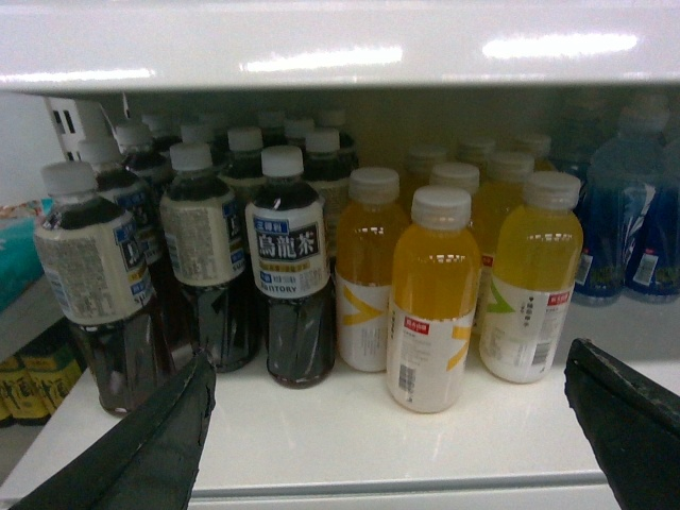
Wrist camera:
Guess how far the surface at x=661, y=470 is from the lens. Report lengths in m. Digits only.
0.074
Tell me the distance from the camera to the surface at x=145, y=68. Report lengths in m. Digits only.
0.153
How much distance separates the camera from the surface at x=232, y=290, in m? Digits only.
0.365
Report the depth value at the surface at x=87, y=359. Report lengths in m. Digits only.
0.333
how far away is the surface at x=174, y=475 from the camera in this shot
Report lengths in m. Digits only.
0.080
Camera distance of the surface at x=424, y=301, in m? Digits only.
0.307
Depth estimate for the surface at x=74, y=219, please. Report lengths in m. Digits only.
0.284
